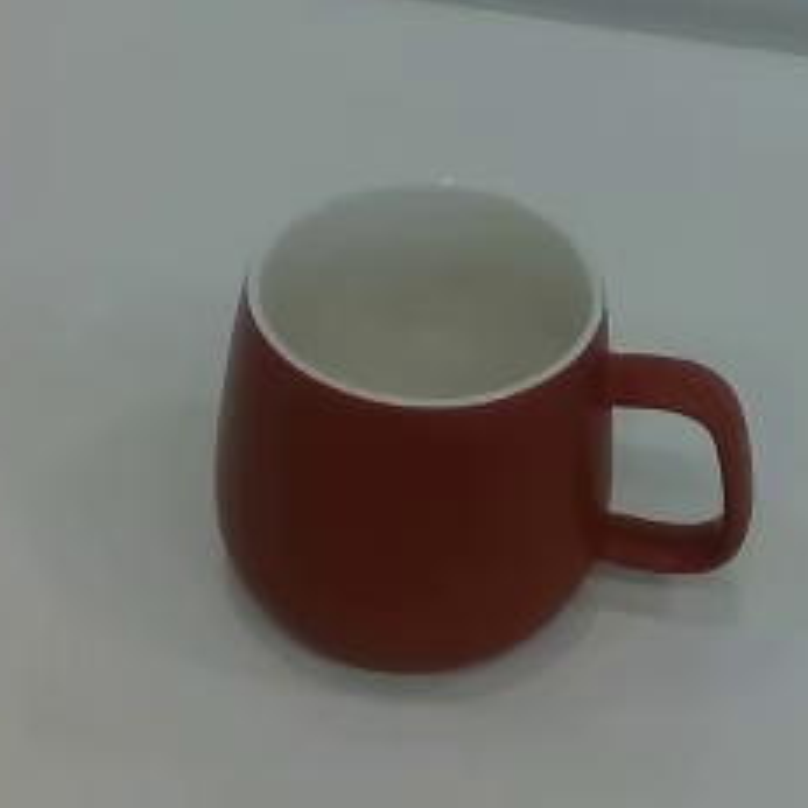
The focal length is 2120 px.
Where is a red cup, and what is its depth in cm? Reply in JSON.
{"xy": [421, 438], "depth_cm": 44.8}
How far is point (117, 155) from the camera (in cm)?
61.2
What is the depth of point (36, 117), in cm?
62.0
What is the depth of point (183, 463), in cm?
52.8
